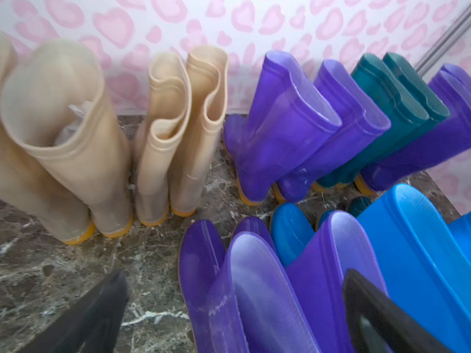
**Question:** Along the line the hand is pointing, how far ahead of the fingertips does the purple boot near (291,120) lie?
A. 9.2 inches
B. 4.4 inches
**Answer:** A

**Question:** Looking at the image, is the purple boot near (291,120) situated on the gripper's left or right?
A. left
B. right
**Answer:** B

